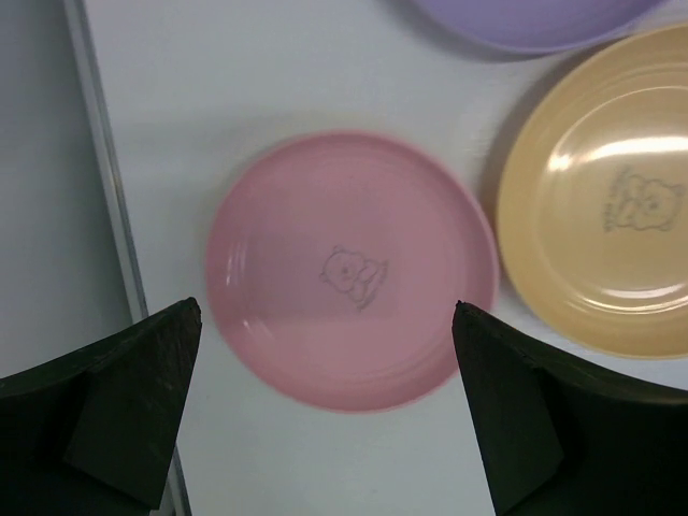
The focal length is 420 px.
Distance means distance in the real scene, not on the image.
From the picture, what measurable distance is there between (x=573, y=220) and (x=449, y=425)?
17.8 centimetres

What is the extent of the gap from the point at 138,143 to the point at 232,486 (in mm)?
298

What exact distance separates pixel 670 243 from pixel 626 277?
3.4 cm

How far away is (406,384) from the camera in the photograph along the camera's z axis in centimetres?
30.9

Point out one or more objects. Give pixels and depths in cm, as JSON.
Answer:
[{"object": "pale yellow-orange plate", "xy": [607, 204], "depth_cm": 27.1}, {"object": "pink plate", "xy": [349, 269], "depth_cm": 30.3}, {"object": "metal edge strip", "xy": [108, 183], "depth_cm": 32.5}]

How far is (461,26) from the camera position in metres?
0.24

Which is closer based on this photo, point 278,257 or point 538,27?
point 538,27

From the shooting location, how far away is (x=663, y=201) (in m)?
0.27

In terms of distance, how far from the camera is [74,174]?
0.36 m

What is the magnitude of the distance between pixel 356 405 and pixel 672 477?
272 mm

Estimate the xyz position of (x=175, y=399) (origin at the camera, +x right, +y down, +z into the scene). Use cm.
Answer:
(-5.1, 4.2, 12.4)

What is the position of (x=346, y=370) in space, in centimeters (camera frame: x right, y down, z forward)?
(-0.1, 8.5, 32.0)

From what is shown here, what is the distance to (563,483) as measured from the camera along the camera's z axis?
0.248 ft

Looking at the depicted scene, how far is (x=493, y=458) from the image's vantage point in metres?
0.11

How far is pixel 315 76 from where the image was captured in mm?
276

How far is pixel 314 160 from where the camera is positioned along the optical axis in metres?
0.28

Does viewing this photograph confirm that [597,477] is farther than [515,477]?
No

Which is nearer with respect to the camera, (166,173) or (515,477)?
(515,477)
